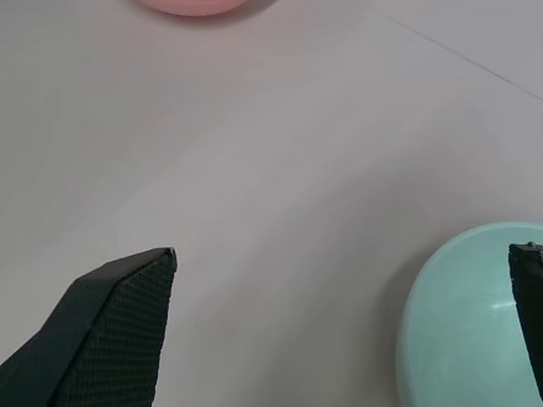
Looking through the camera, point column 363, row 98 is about 32.3 cm away.
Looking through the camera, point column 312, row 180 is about 27.9 cm away.
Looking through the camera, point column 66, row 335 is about 6.6 cm away.
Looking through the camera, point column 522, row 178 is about 30.8 cm away.
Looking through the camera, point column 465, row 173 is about 30.3 cm away.
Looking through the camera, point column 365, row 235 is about 26.4 cm away.
